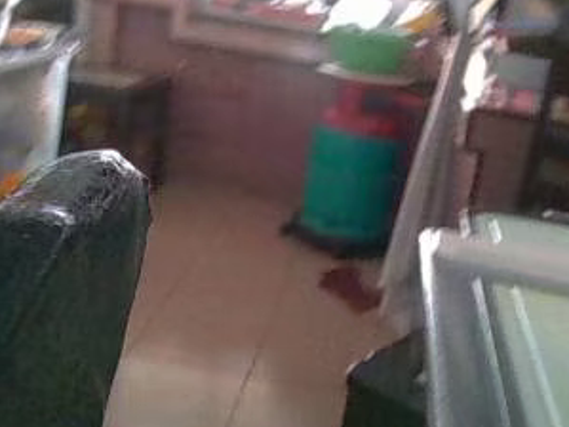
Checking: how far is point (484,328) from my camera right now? approx. 0.427 metres
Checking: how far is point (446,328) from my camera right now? approx. 0.451 metres
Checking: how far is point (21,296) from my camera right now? approx. 0.068 metres
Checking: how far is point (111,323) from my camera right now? approx. 0.091 metres
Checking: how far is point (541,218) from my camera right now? approx. 0.621 metres
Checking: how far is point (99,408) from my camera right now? approx. 0.093 metres
